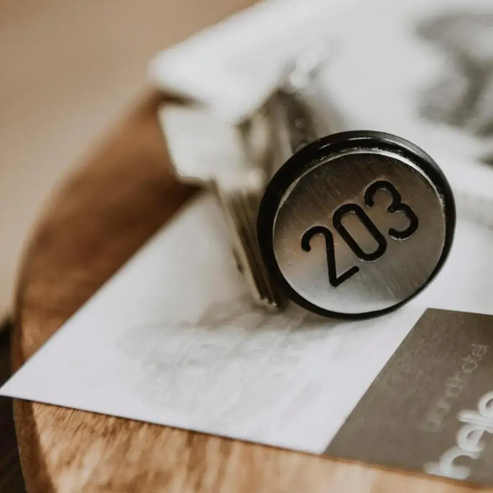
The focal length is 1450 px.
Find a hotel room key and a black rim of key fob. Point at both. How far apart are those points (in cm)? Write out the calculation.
Hotel room key: pixel (345, 206), depth ≈ 21.2 cm
Black rim of key fob: pixel (320, 158), depth ≈ 21.0 cm
Offset in the image plane ≈ 0.8 cm
Depth offset = 21.2 − 21.0 = 0.2 cm
Distance = √(offset in the image plane² + depth offset²) = √(0.8² + 0.2²) = 0.8 cm
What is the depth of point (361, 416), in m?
0.202
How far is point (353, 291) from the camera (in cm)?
21.5
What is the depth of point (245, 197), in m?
0.243
